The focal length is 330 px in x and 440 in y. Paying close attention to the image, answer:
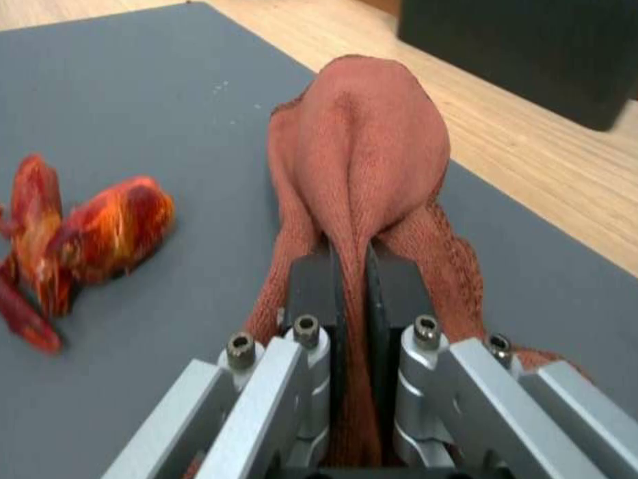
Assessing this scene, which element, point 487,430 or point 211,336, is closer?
point 487,430

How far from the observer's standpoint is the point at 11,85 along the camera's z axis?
257mm

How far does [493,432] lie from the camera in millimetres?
65

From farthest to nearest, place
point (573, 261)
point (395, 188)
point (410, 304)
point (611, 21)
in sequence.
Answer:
point (611, 21)
point (573, 261)
point (395, 188)
point (410, 304)

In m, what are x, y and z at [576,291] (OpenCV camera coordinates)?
(0.142, 0.022, 0.182)

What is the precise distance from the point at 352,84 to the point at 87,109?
0.697 feet

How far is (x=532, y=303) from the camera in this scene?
17.5 cm

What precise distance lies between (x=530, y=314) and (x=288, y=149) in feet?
0.454

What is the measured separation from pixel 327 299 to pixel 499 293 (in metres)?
0.123

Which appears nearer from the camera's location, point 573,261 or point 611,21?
point 573,261

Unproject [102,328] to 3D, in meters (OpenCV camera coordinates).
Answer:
(-0.094, 0.029, 0.144)

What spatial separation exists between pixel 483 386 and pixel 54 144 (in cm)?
26.5

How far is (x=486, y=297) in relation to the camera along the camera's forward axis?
17.5 cm

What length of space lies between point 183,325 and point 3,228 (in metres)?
0.105

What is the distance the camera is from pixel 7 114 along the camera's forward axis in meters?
0.232

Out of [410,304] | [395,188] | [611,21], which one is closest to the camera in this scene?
[410,304]

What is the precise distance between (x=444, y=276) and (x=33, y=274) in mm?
179

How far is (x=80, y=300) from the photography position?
0.151m

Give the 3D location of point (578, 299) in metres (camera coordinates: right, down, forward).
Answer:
(0.141, 0.024, 0.179)

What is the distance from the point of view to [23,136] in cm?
21.9

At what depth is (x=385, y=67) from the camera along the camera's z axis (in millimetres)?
158

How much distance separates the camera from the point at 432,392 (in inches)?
3.27

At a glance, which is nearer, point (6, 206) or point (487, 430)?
point (487, 430)
